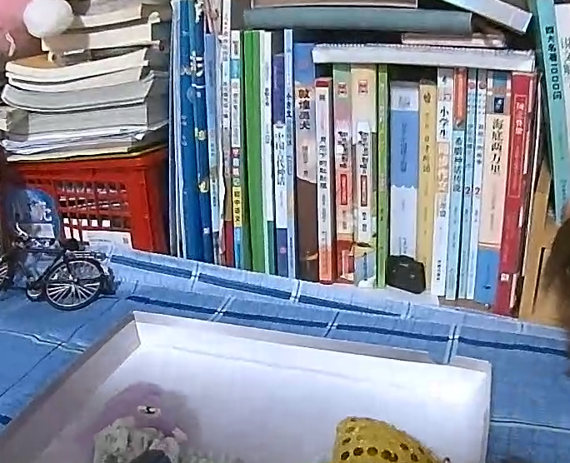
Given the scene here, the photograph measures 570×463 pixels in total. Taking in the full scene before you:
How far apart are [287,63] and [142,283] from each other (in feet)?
0.869

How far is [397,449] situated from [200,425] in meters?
0.155

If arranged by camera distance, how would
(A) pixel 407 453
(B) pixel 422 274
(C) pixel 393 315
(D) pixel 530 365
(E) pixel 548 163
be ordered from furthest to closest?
(B) pixel 422 274
(C) pixel 393 315
(E) pixel 548 163
(D) pixel 530 365
(A) pixel 407 453

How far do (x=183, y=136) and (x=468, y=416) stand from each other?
38.5cm

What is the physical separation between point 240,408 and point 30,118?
418 mm

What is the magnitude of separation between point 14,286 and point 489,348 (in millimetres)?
495

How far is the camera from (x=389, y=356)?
0.450m

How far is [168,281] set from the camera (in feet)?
2.075

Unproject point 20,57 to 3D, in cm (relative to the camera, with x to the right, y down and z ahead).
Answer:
(-30.1, -20.3, 64.6)

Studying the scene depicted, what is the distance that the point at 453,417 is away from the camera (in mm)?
405

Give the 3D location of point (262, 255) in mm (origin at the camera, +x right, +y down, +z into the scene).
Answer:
(-24, 25, 658)

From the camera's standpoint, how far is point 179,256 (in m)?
0.671

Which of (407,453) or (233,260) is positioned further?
(233,260)

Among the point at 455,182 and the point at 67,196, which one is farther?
the point at 67,196

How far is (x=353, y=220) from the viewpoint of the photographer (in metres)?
0.622

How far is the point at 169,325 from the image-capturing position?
0.509 meters

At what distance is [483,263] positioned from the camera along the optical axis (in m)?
0.582

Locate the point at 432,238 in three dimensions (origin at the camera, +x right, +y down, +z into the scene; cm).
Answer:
(14.6, 0.6, 60.6)

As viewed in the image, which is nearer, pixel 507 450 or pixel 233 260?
pixel 507 450

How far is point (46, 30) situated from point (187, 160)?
215 millimetres

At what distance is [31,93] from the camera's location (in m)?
0.629

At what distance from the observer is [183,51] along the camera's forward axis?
584 mm

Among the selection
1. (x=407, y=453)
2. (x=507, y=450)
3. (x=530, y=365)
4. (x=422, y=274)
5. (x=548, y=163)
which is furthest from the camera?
(x=422, y=274)
